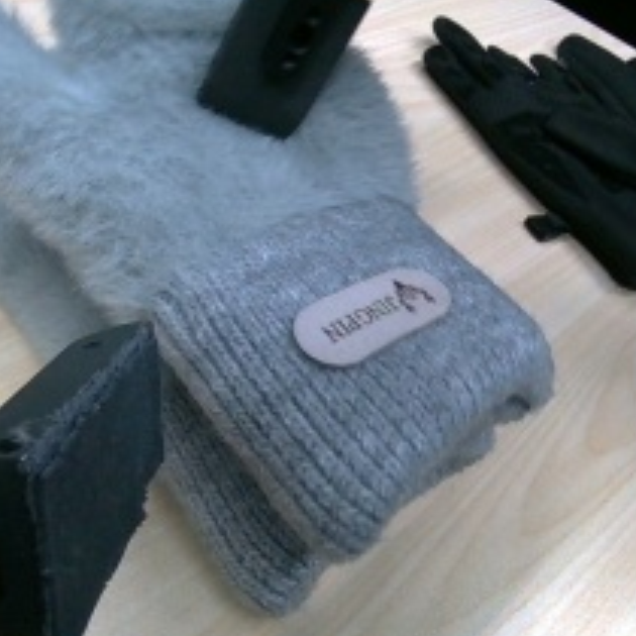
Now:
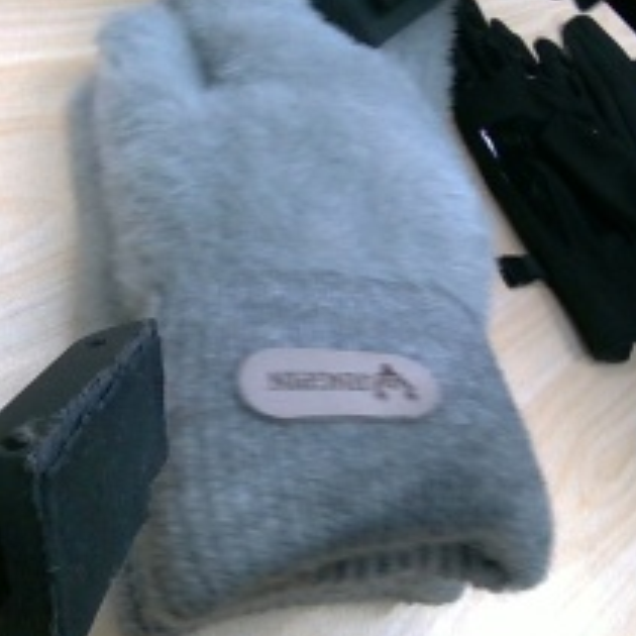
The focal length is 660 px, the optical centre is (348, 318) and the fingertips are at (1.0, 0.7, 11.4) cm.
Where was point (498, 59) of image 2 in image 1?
[496, 71]
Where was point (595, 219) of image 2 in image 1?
[608, 181]
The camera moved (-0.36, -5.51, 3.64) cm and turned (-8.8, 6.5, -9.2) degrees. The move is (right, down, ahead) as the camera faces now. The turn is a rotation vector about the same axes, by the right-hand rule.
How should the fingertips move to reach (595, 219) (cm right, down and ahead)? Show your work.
In image 1: (608, 181)
Lens distortion: small
With the camera's turn undone = (608, 181) rotated by (8.8, -6.5, 9.2) degrees = (560, 117)
Shift in y = 117 - 219 = -102 px
Pixels from centre = 117 - 318 = -201 px
Depth = (focal length · move down - pixels from centre · move ahead) / shift = (660 · (-5.51) - (-201) · 3.64) / (-102) = (-3636.6 - (-731.64)) / (-102) = -2904.96 / (-102) = 28.5 cm
Right of the camera = (x - centre x) · depth / focal length = (595 - 348) · 28.5 / 660 = 10.7 cm
Down from the camera = (y - centre y) · depth / focal length = (219 - 318) · 28.5 / 660 = -4.3 cm
From the fingertips = (right, down, depth) - fingertips = (10.7, -4.3, 28.5) - (1.0, 0.7, 11.4) = (9.7, -5.0, 17.1) cm
Between the fingers? no
